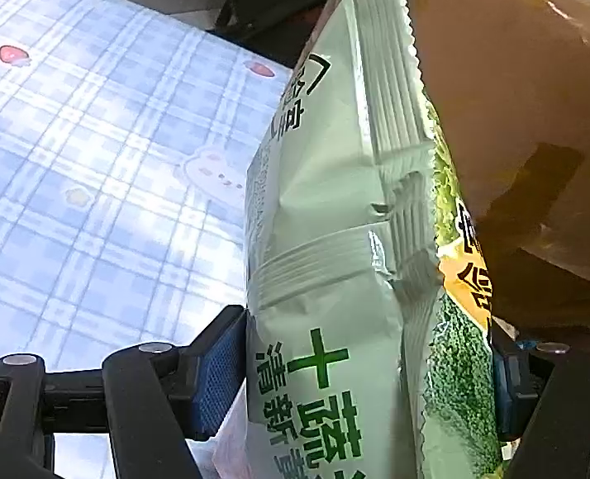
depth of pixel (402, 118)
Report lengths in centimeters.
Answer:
11.2
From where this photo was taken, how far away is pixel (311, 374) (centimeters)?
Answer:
11.0
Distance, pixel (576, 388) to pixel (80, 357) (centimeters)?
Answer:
25.7
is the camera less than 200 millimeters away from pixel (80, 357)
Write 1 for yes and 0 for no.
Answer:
0
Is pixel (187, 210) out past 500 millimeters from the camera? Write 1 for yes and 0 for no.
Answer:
0
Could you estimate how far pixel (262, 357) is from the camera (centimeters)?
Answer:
12.0
